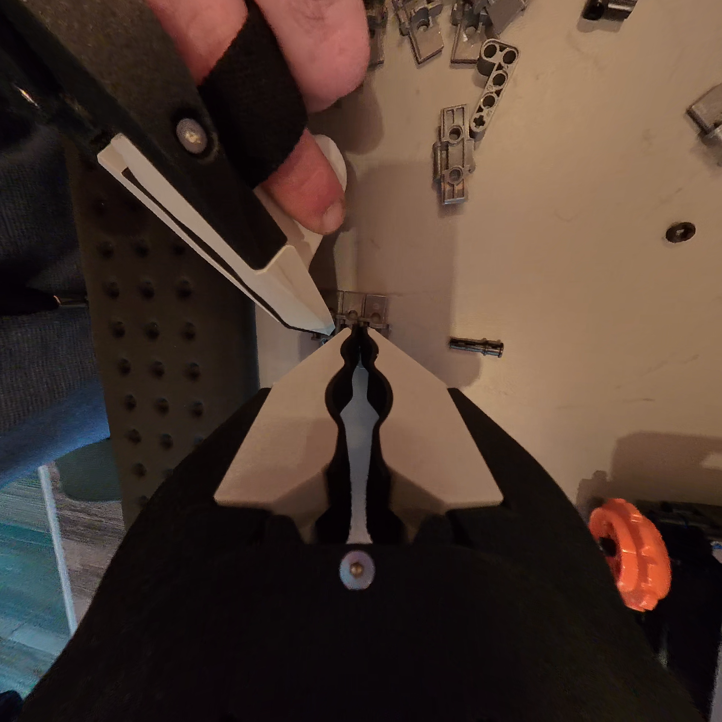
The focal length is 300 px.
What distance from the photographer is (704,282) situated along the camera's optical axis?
0.12 metres

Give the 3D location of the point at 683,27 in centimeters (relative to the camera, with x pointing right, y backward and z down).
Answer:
(12.1, -11.3, -12.5)

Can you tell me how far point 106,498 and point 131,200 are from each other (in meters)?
0.46

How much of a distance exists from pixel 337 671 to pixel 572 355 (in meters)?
0.15

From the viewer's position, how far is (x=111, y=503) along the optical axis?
134.4cm

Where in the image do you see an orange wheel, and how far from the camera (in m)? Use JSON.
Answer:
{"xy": [625, 554], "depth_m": 0.117}

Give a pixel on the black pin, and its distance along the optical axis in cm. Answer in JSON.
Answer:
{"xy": [475, 347], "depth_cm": 14.4}

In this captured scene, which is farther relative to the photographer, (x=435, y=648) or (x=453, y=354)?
(x=453, y=354)

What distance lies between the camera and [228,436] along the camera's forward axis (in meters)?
0.08

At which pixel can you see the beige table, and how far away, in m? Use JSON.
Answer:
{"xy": [566, 312], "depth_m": 0.138}

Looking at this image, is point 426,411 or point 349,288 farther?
point 349,288

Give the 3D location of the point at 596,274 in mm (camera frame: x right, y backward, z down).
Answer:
(103, -133, -38)

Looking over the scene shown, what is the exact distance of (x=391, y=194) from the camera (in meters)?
0.15

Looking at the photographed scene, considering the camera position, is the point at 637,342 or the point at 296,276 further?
the point at 637,342

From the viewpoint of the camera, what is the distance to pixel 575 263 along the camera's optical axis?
0.13m

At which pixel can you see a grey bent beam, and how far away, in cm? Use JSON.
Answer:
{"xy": [494, 86], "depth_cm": 13.0}

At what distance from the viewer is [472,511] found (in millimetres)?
62

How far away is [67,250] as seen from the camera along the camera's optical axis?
0.20m

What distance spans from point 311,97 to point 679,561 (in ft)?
0.69

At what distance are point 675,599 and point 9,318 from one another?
1.208 feet

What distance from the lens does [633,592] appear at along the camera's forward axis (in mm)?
117
